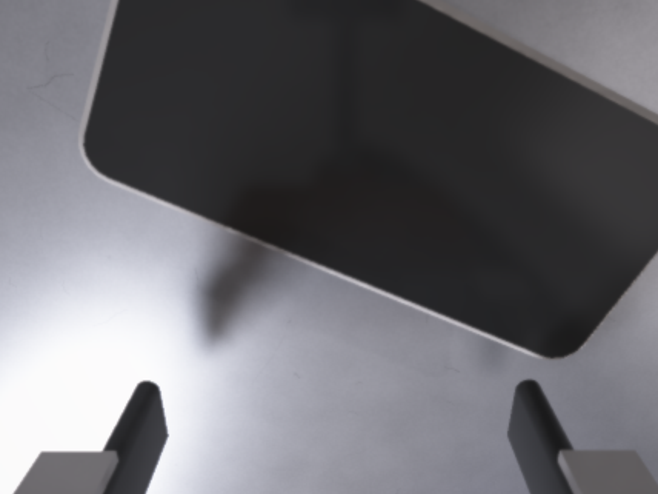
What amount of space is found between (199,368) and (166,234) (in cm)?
4.6

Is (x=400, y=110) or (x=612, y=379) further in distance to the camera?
(x=612, y=379)

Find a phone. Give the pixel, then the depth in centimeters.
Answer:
(385, 139), 12.2 centimeters

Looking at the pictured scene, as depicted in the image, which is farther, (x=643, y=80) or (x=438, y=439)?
(x=438, y=439)

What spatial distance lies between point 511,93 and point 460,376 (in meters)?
0.088

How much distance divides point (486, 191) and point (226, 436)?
0.116 m

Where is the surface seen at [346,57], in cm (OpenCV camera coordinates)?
(0.4, -4.2, 11.5)

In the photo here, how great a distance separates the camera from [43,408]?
0.172 metres

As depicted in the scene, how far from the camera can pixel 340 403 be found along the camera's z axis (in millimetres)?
168

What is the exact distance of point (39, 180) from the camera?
138 mm

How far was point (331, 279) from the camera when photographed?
14.8 cm

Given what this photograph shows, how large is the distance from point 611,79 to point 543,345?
7.2 centimetres

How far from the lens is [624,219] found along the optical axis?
12.9 cm

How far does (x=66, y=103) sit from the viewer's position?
12.9 cm

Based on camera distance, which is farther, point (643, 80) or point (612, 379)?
point (612, 379)

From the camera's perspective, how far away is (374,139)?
12.2 centimetres

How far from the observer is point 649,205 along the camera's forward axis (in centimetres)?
12.7

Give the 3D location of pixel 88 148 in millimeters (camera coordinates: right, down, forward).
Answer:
(-58, -24, 125)
